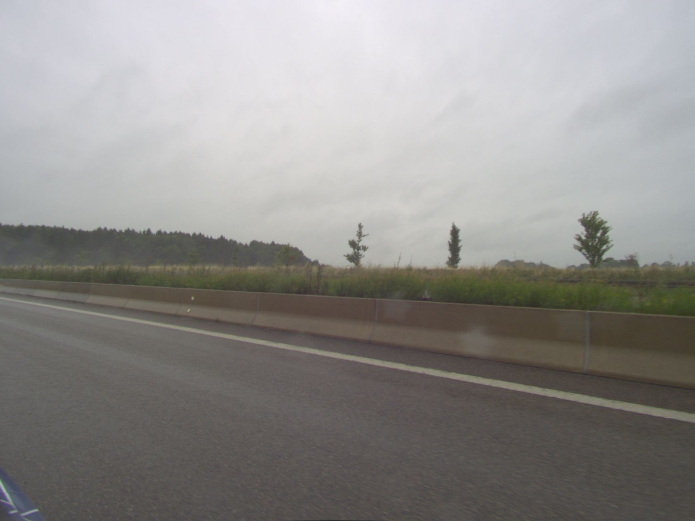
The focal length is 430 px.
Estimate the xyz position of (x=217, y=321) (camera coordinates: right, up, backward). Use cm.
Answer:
(-331, -150, -1095)

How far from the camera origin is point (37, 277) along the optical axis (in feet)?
75.8

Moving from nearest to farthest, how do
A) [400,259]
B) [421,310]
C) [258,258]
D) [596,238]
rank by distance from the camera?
[421,310]
[400,259]
[258,258]
[596,238]

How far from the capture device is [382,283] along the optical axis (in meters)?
8.68

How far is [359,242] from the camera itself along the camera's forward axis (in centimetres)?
4136

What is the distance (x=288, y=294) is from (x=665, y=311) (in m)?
7.16

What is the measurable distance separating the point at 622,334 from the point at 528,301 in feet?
4.44

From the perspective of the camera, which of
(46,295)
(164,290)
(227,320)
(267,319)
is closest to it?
(267,319)

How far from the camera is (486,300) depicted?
278 inches

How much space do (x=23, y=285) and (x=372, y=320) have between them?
76.4 ft

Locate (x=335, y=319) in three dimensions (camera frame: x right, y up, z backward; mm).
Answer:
(-236, -1148, -8661)

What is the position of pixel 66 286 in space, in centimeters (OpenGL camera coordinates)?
(-1255, -115, -1906)

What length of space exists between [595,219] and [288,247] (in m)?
29.8

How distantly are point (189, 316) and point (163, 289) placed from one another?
2.09m

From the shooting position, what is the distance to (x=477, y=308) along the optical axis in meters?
6.89

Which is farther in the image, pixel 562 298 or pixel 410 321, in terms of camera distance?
pixel 410 321

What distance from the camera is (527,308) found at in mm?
6498

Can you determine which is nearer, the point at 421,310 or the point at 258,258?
the point at 421,310

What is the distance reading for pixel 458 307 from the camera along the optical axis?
707cm

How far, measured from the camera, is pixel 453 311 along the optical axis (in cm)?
715

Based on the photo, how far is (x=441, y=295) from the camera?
841 centimetres

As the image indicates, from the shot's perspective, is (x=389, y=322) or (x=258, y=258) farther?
(x=258, y=258)

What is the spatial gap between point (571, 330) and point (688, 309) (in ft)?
4.35
